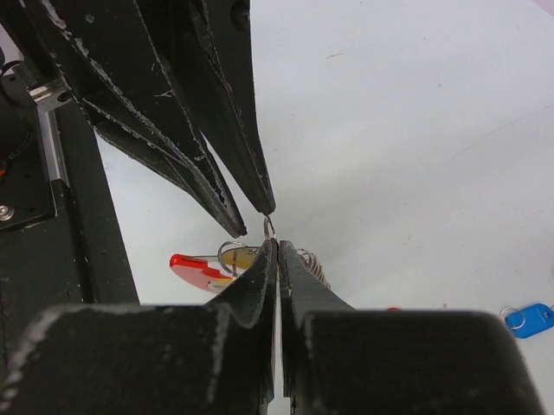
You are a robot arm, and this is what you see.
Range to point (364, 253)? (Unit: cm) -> 32.1 cm
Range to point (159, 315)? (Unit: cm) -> 3.4 cm
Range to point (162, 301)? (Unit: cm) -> 28.9 cm
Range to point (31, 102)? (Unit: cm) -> 37.0 cm
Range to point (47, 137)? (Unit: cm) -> 35.2 cm
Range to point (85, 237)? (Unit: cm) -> 32.0 cm
